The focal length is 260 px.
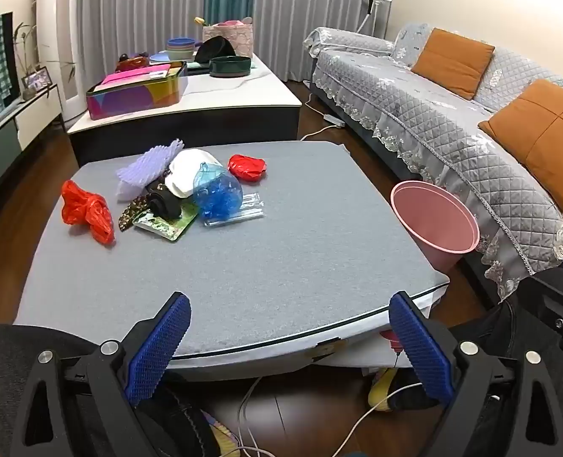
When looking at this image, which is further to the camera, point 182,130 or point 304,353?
point 182,130

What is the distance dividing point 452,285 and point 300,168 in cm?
63.8

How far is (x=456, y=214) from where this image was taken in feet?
1.906

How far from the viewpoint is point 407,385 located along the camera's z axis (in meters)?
0.370

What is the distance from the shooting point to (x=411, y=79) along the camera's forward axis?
1106mm

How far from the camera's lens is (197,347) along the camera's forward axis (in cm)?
26.9

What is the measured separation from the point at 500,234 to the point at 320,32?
176.2cm

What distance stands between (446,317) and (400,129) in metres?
0.734

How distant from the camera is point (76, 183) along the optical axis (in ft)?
1.500

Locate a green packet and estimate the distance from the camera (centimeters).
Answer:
(167, 223), 37.8 centimeters

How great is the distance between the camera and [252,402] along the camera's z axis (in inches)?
18.43

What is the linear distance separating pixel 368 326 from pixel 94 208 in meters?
0.450

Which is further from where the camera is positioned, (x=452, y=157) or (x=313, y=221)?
(x=452, y=157)

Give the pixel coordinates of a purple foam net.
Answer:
[148,165]

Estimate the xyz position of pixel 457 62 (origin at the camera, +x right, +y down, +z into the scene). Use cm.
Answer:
(100.7, -95.0, 101.0)

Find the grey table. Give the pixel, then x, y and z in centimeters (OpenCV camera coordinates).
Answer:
[290, 268], at (1.3, 5.5, 36.1)

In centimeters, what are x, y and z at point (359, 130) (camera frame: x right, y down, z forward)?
(41.1, -51.8, 127.2)

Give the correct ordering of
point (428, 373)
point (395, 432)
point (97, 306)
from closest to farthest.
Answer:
point (428, 373)
point (97, 306)
point (395, 432)

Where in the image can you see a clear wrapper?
[243,212]

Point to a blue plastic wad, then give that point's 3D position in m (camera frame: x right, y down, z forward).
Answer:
(219, 191), at (-0.093, -0.055, 0.375)

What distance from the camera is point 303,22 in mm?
1770

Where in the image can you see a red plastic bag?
(86, 210)

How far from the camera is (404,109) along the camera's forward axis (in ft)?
2.864
